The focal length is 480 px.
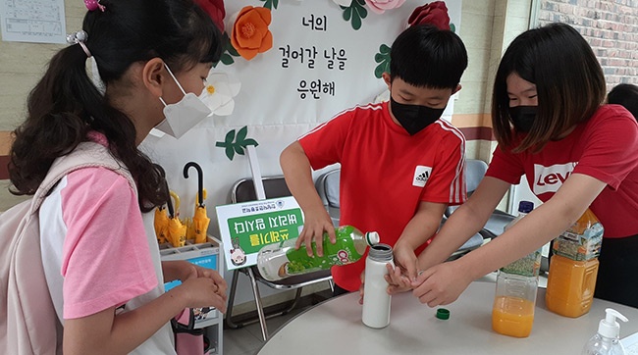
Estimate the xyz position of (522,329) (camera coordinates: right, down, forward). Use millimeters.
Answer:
(463, 345, 1098)

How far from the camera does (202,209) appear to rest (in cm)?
239

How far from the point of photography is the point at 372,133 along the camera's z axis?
1.46m

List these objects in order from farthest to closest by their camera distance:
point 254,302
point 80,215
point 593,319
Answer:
point 254,302, point 593,319, point 80,215

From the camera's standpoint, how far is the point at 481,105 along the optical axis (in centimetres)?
396

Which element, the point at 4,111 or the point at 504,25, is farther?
the point at 504,25

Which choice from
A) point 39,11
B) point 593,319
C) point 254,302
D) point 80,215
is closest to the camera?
point 80,215

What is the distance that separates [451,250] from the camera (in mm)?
1312

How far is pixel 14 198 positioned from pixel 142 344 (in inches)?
61.8

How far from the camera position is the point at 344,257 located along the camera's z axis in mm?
1138

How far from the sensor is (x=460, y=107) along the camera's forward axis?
12.6 feet

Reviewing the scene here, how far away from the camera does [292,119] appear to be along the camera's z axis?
286 cm

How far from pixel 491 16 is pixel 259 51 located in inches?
86.5

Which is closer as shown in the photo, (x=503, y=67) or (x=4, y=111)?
(x=503, y=67)

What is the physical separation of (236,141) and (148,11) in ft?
5.84

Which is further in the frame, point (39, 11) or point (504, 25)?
point (504, 25)

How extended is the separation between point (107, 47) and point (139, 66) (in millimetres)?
65

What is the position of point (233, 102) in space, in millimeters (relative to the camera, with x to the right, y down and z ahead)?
(-458, -400, 2572)

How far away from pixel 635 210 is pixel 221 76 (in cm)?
192

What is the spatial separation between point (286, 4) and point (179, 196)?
1197 millimetres

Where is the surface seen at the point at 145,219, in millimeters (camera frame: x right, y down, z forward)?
(-339, 82, 945)

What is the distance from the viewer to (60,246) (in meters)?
0.80

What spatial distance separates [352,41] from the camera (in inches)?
118
